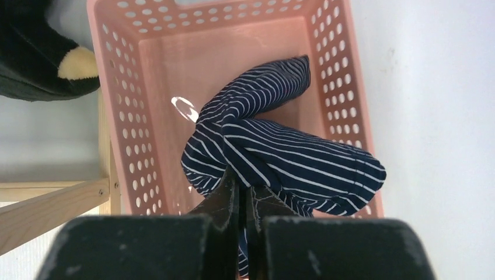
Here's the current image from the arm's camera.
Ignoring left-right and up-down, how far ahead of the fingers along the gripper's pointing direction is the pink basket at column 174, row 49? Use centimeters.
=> 17.2 centimeters
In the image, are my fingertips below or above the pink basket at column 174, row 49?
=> below
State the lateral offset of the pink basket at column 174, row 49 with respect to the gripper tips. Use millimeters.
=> left: 78 millimeters
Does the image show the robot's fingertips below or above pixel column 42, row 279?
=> above
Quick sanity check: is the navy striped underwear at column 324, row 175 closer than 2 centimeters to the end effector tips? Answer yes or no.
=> no
